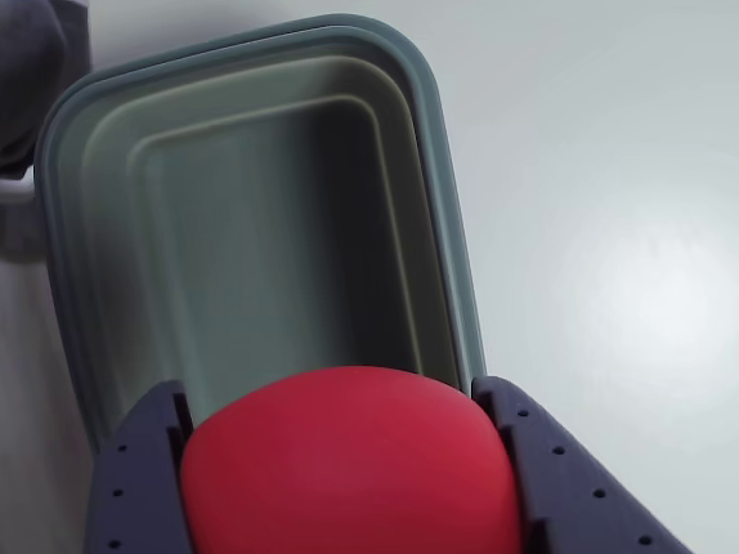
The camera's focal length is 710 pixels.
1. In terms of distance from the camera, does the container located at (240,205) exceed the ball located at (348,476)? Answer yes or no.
yes
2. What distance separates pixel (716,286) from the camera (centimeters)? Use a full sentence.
Measured from the camera, pixel (716,286) is 24.5 centimeters away.
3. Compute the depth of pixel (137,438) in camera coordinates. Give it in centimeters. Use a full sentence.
Pixel (137,438) has a depth from the camera of 11.2 centimeters.
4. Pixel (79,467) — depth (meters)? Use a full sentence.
The camera is separated from pixel (79,467) by 1.248 meters.
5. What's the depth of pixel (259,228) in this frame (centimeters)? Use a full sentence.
Pixel (259,228) appears at a camera distance of 23.8 centimeters.
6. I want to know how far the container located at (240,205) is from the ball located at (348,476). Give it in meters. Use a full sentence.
The actual distance between the container located at (240,205) and the ball located at (348,476) is close to 0.157 meters.
